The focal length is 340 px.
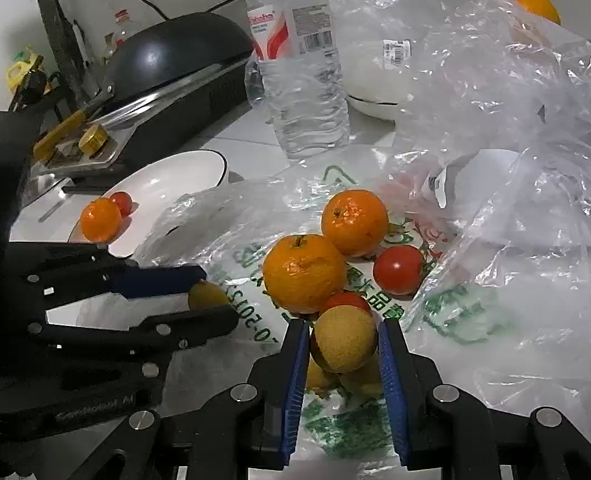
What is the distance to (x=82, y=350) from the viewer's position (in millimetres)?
116

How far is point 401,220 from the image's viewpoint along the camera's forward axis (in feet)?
0.68

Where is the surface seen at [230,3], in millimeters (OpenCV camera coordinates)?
(-155, -495, 591)

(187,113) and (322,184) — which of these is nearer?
(322,184)

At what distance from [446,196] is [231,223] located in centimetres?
14.2

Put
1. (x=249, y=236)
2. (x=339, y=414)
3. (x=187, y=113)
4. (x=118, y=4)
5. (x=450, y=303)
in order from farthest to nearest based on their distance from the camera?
(x=118, y=4) → (x=187, y=113) → (x=249, y=236) → (x=450, y=303) → (x=339, y=414)

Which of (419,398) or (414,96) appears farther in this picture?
(414,96)

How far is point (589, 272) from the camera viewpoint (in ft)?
0.39

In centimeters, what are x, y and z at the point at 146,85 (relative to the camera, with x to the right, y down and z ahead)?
(-23.5, -23.2, 45.2)

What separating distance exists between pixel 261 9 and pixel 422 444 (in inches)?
11.17

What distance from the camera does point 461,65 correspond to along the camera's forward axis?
0.17 metres

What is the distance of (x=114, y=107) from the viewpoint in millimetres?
467

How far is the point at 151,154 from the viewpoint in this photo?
0.41m

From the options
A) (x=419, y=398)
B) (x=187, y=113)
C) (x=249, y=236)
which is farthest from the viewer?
(x=187, y=113)

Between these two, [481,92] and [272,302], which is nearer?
[481,92]

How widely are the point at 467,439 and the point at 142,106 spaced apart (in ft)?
1.65

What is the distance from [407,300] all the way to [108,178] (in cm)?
41.6

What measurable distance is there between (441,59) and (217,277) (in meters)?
0.20

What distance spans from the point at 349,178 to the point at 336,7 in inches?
8.35

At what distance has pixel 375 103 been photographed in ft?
1.06

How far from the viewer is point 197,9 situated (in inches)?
25.15

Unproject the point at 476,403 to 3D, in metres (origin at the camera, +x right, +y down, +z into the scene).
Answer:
(0.042, 0.040, 0.068)

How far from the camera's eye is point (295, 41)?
23.3 centimetres
